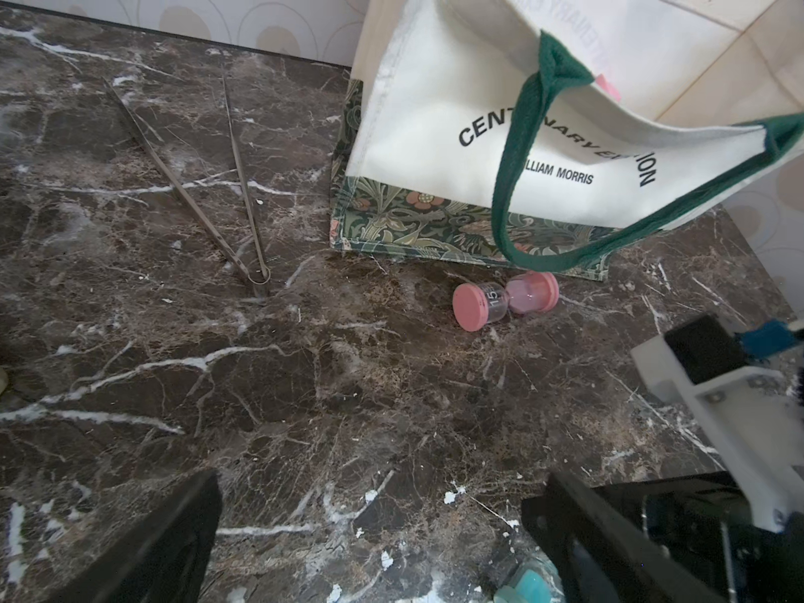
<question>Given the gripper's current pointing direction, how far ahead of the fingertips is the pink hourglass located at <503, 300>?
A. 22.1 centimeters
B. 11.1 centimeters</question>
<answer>A</answer>
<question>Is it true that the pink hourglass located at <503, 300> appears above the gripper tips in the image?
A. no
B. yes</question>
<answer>B</answer>
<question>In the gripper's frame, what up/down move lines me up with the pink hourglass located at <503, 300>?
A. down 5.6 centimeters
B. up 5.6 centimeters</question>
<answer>A</answer>
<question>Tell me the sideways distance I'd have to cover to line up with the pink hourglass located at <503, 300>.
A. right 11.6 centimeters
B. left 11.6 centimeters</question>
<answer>A</answer>
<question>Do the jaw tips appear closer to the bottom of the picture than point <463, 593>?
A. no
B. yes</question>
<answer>A</answer>
